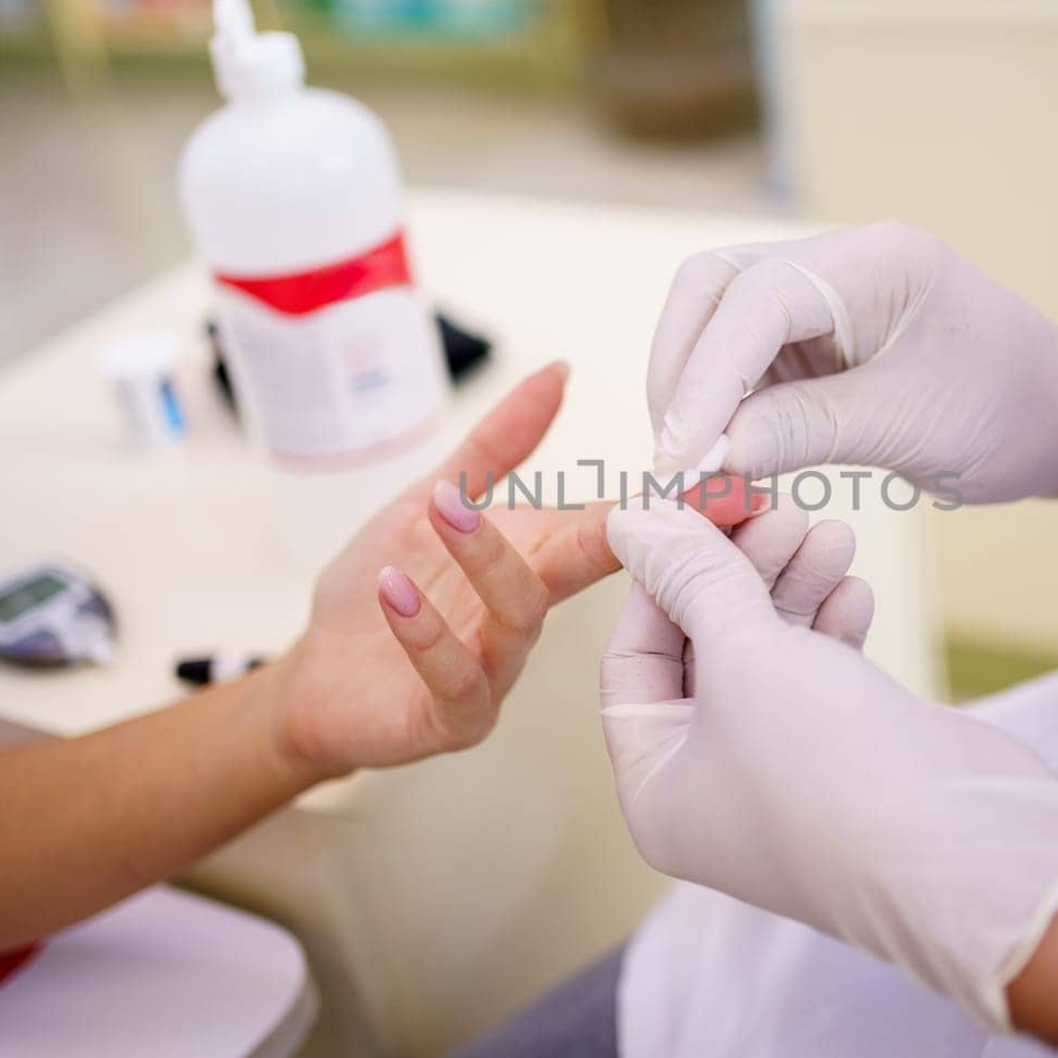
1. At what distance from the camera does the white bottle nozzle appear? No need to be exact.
75 cm
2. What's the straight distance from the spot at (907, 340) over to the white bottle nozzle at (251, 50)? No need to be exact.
30 cm
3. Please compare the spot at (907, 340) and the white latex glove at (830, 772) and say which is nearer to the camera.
the white latex glove at (830, 772)
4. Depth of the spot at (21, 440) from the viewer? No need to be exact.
92 cm
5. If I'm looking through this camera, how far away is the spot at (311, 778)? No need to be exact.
69 cm
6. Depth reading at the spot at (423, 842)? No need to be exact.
75 cm
